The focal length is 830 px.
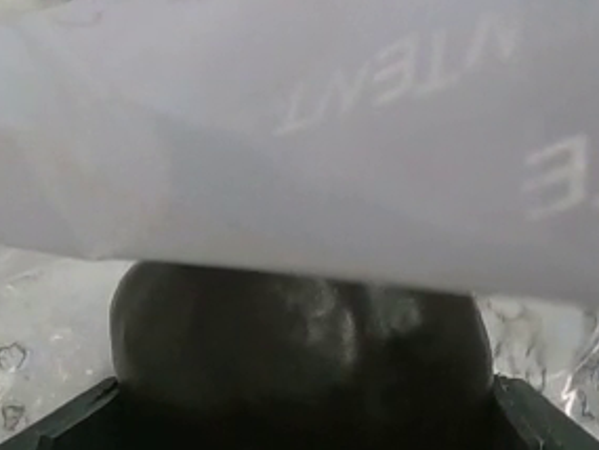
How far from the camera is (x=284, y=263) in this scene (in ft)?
0.391

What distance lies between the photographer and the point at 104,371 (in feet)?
0.525

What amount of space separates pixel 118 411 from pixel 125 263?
0.050 meters

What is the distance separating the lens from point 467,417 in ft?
0.406

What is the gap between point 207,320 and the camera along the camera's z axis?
0.118 metres

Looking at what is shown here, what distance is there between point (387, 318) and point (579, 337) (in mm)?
113

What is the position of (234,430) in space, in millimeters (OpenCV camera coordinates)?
(-9, 29, 114)

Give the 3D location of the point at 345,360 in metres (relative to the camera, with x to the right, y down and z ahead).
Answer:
(0.007, 0.019, 0.114)

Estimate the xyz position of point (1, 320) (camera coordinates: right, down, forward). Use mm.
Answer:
(-56, 18, 159)

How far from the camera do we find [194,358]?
0.117m

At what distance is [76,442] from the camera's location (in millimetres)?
113

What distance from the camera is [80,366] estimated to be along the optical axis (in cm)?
15.8

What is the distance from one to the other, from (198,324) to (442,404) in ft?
0.123

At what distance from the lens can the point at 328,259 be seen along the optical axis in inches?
4.69

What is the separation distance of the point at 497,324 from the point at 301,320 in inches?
4.03

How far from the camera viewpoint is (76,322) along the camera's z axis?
0.164m
